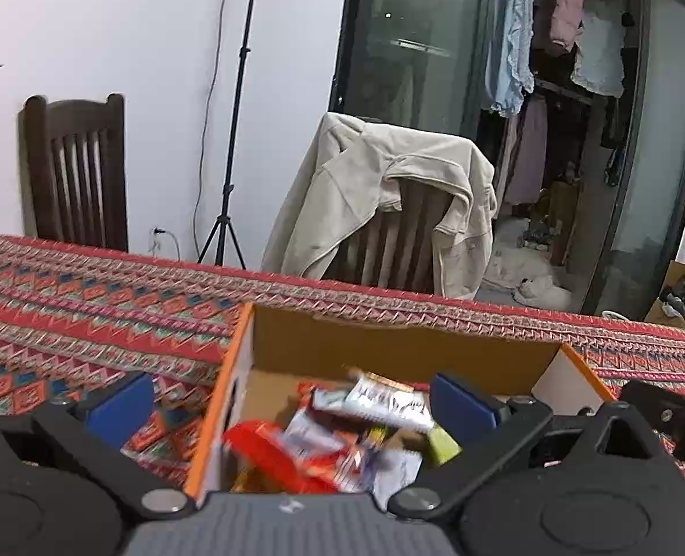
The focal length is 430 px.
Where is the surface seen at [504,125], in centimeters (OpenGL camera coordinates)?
(120.7, 109.3, -288.9)

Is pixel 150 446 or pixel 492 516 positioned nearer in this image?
pixel 492 516

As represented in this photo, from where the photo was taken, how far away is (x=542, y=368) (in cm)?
42.4

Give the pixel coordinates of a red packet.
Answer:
(273, 453)

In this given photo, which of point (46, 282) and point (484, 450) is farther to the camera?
point (46, 282)

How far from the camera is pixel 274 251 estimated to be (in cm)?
118.8

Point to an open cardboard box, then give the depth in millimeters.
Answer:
[390, 346], 400 millimeters

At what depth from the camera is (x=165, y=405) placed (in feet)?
1.066

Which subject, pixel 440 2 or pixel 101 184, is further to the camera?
pixel 440 2

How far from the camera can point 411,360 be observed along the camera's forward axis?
0.407m

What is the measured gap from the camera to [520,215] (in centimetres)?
362.3

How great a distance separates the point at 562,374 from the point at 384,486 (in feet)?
0.803

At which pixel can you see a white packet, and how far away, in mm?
[384, 401], 287 mm

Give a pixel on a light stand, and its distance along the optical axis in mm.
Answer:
(239, 83), 1546 mm

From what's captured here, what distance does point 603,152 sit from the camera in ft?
10.472

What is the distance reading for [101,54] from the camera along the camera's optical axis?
79.9 centimetres

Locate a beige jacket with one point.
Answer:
(384, 205)

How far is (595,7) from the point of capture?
2172 mm

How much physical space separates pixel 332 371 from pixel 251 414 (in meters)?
0.093

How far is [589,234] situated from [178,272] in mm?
3544

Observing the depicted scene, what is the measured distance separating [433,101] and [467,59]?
27.2 centimetres

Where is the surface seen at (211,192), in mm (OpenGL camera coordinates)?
(-527, 347, -1689)
